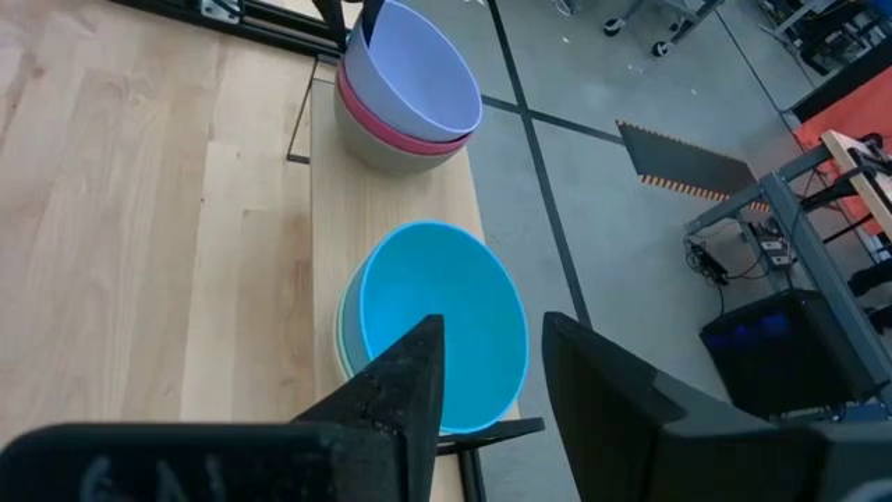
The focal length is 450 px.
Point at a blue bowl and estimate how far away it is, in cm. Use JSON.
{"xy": [432, 272], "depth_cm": 36.9}
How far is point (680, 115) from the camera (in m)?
3.374
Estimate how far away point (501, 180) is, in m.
2.135
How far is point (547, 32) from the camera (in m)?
3.033
